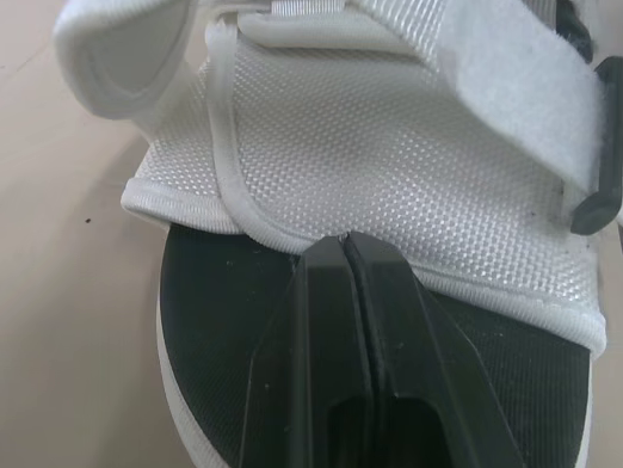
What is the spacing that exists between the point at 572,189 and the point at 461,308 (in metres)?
0.033

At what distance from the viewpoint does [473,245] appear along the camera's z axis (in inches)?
3.73

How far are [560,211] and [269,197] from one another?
6.4cm

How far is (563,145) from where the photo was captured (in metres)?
0.092

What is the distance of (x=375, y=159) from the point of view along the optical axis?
0.355 ft

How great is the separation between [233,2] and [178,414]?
117 millimetres

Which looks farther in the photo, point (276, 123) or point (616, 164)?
point (276, 123)

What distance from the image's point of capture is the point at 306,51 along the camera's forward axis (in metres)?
0.134

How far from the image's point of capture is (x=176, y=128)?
0.128m

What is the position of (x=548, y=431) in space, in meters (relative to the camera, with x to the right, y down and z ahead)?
(0.044, 0.037, 0.087)

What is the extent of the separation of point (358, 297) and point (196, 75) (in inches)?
3.89

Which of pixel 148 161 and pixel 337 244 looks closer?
pixel 337 244

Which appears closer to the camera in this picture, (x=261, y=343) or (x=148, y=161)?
(x=261, y=343)

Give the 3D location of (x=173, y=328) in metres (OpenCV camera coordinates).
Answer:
(-0.030, 0.021, 0.101)

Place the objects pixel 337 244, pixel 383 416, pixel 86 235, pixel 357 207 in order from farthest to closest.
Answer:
pixel 86 235
pixel 357 207
pixel 337 244
pixel 383 416

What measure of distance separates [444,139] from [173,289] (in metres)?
0.071

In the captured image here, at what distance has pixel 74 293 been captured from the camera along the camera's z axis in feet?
0.503

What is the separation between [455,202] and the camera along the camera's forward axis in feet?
0.327

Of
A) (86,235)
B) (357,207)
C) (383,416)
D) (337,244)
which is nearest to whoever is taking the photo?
(383,416)

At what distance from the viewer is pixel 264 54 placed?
13.6cm

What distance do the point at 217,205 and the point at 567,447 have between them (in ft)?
0.290

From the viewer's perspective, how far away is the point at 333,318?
0.064 meters

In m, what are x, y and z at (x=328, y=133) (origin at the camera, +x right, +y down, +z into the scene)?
(0.004, -0.025, 0.115)
